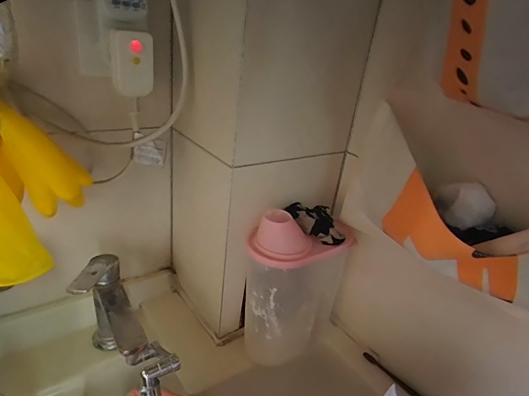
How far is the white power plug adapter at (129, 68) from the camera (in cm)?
40.9
